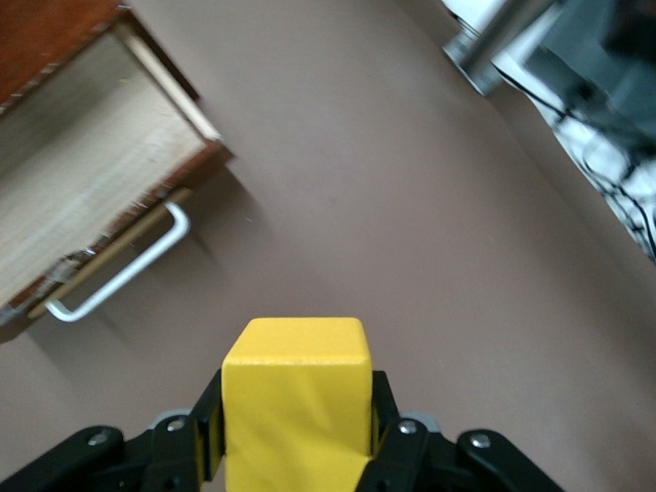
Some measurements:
The estimated depth of the yellow block @ (297, 406) from the camera is 13.0 centimeters.
Measured from the camera, point (218, 427) is 13.5 centimeters away.
The camera is separated from point (402, 162) by 56.0 centimeters.
Looking through the camera, point (597, 129) is about 52.1 centimeters away.
Measured from the camera, point (447, 377) is 56.0 centimeters away.
